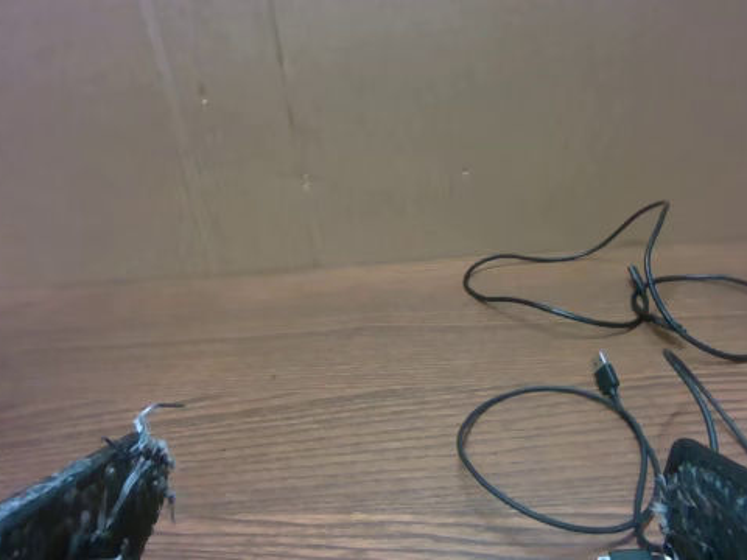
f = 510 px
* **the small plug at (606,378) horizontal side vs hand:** right
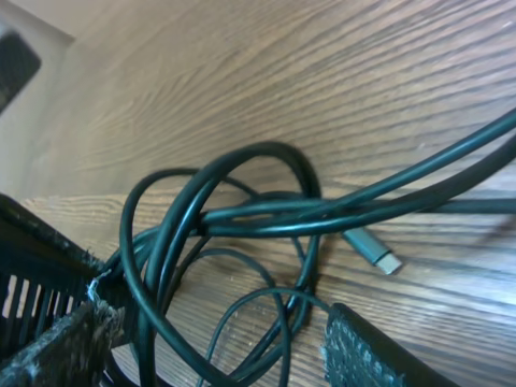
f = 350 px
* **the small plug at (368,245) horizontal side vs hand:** right
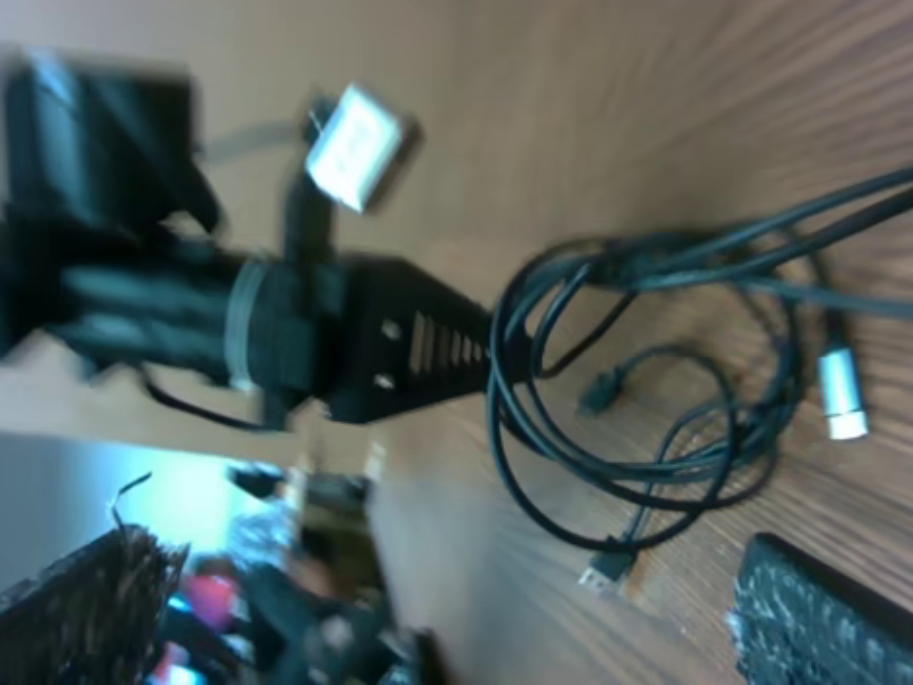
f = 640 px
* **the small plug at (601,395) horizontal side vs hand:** right
